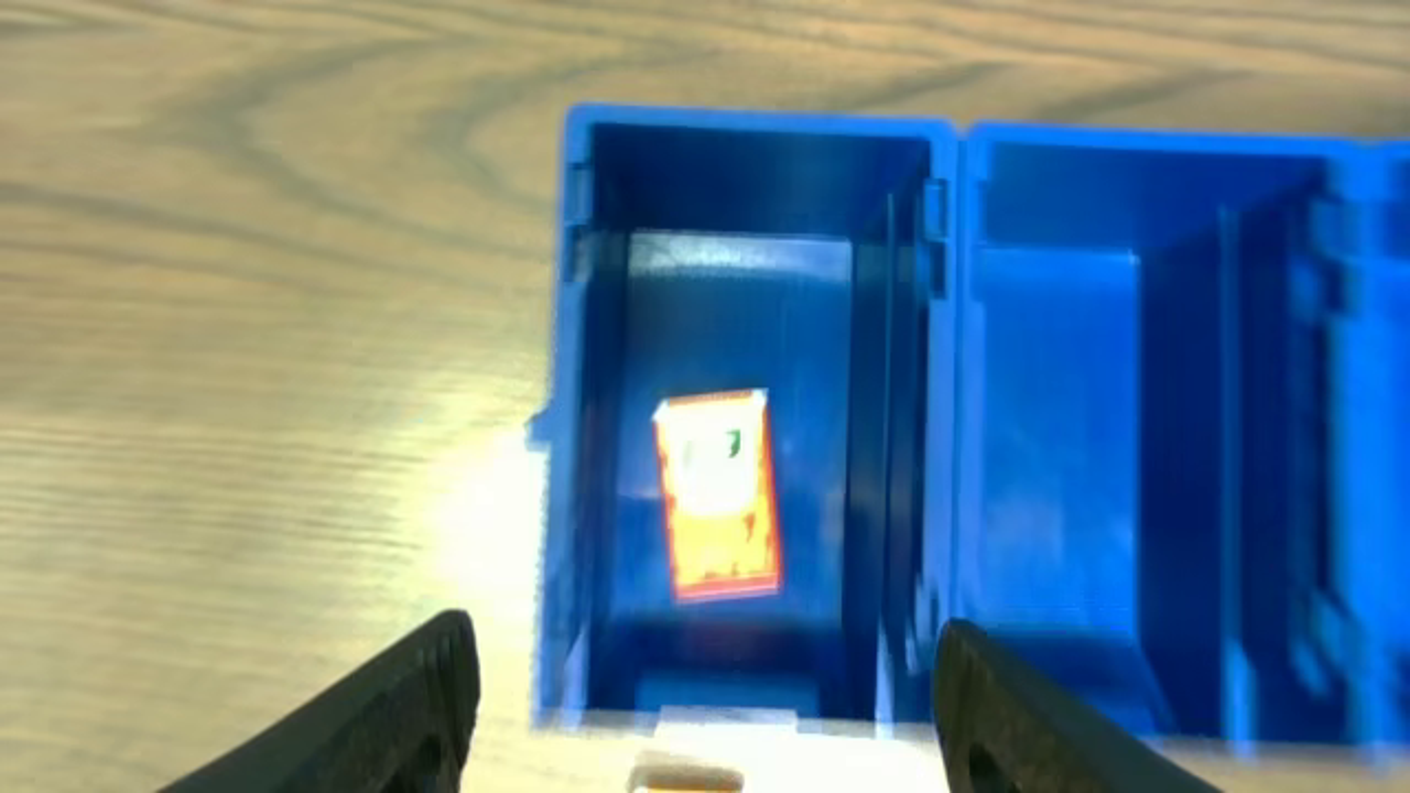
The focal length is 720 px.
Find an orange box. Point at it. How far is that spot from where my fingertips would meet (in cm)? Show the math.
Where the fingertips would meet: pixel (691, 662), depth: about 9.6 cm
Orange box: pixel (712, 426), depth: about 21.1 cm
Ahead = object depth - fingertip depth = 21.1 - 9.6 = 11.5 cm
Right of the fingertips: about 0.7 cm
Down from the fingertips: about -2.8 cm
Total distance = sqrt(ahead^2 + right^2 + down^2) = sqrt(11.5^2 + 0.7^2 + (-2.8)^2) = 11.9 cm
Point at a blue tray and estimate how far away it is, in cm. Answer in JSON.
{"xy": [1060, 322], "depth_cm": 24.6}
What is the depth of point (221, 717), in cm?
24.5
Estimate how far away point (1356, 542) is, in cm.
16.6
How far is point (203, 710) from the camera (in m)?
0.245
